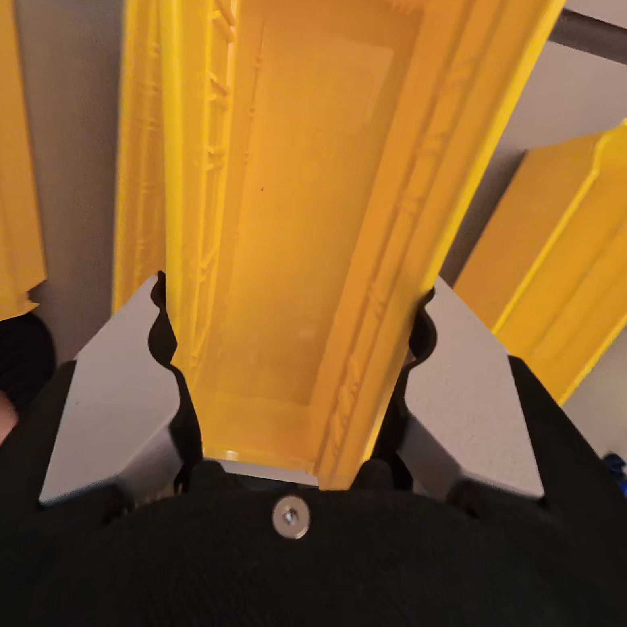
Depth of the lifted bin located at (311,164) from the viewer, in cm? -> 18.4
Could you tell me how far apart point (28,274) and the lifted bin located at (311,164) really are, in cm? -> 30.8
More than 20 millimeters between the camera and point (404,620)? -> yes
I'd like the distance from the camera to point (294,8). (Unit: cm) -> 14.9
